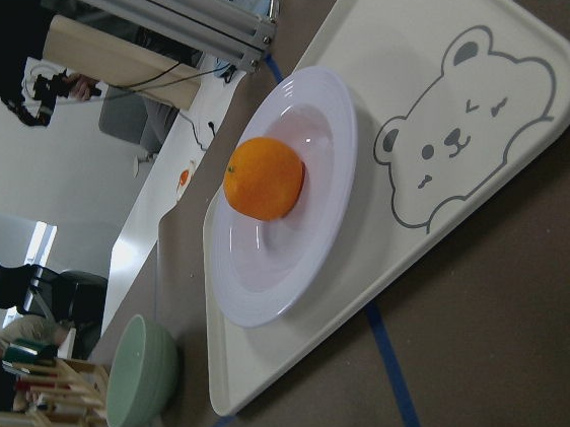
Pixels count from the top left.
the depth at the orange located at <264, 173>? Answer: 39.0 centimetres or so.
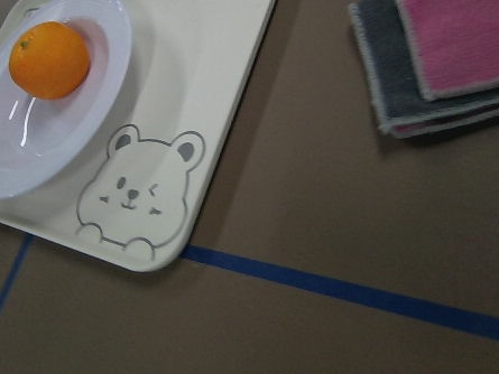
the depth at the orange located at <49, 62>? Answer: 42.5 centimetres or so.
